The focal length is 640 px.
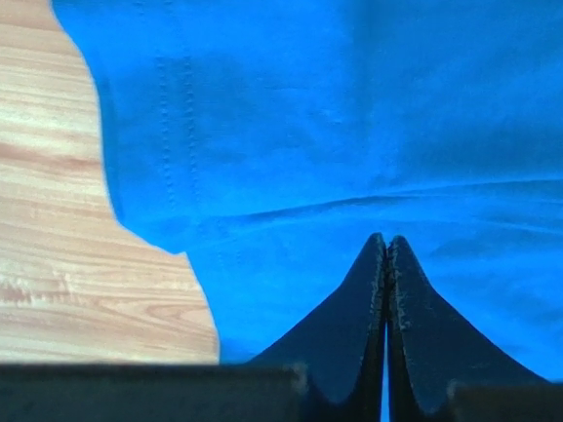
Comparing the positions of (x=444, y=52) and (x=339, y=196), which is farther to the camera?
(x=339, y=196)

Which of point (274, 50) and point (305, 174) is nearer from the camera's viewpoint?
point (274, 50)

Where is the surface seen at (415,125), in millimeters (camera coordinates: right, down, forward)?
(35, -23, 163)

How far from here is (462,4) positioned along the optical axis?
0.136m

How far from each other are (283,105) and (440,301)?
3.27 inches

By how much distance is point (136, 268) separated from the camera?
0.250 m

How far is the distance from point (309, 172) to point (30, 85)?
0.081 m

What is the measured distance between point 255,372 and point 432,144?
0.140 metres

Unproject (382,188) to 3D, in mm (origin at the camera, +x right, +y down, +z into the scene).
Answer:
(29, -6, 179)

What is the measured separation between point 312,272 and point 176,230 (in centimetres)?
5.0

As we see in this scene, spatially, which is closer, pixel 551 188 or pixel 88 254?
pixel 551 188

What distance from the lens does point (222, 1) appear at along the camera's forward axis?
0.147 meters

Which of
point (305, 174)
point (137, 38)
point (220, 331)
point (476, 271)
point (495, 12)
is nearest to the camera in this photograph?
point (495, 12)

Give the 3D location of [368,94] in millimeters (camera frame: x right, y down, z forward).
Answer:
(22, -30, 159)

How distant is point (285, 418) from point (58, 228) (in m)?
0.221

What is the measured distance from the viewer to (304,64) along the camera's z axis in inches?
6.16

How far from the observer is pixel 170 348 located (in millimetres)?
296

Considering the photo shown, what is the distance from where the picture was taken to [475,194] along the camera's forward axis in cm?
17.7

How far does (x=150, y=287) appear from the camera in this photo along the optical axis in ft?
0.850

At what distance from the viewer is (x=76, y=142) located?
0.203 meters

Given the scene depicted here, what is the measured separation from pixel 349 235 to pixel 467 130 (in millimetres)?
60

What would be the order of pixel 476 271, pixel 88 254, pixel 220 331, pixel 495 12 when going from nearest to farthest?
pixel 495 12 → pixel 476 271 → pixel 88 254 → pixel 220 331

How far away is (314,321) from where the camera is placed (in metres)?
0.095
